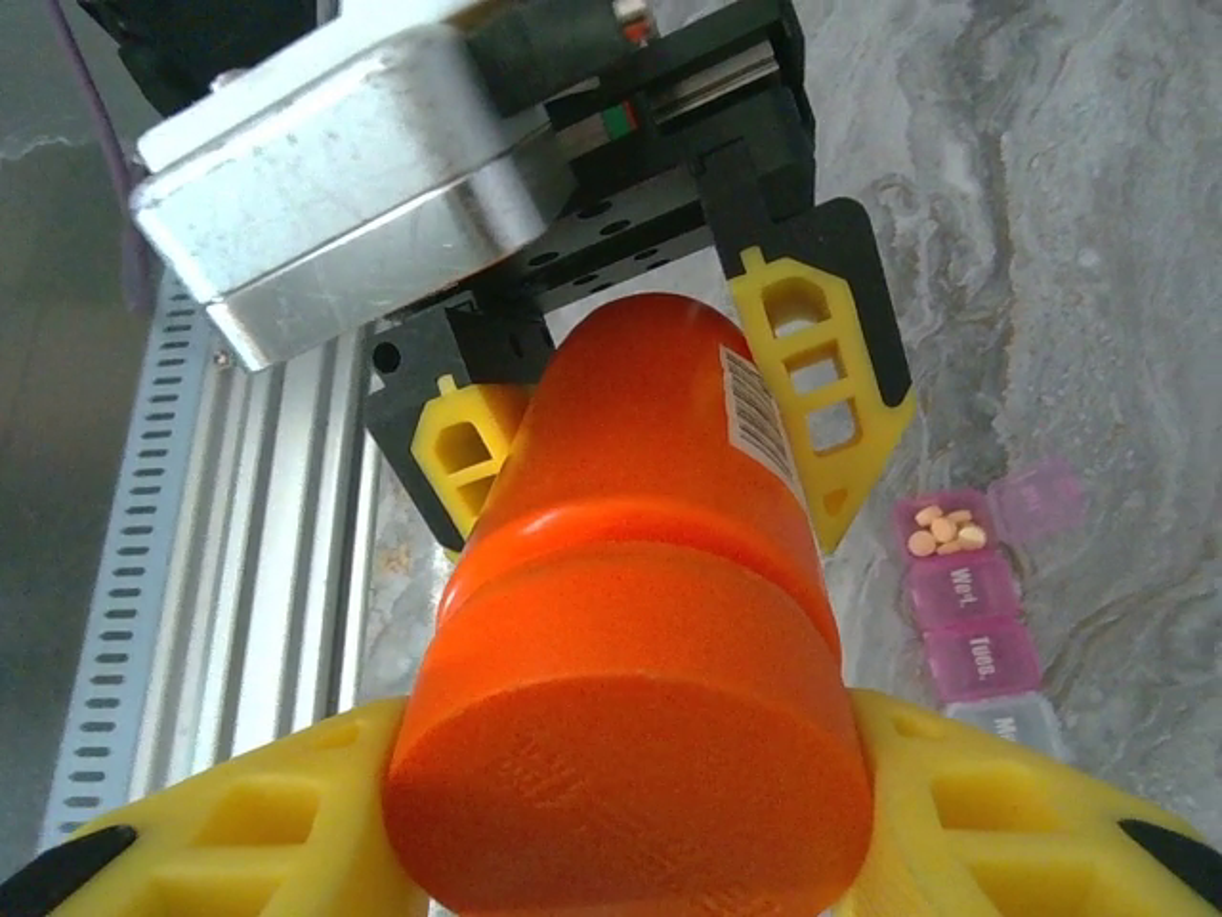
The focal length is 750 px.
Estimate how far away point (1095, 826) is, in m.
0.06
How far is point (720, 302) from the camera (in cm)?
39.0
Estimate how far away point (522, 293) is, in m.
0.16
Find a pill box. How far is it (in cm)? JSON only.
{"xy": [982, 660], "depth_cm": 29.7}
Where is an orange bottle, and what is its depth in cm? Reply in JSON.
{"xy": [625, 744], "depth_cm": 6.7}
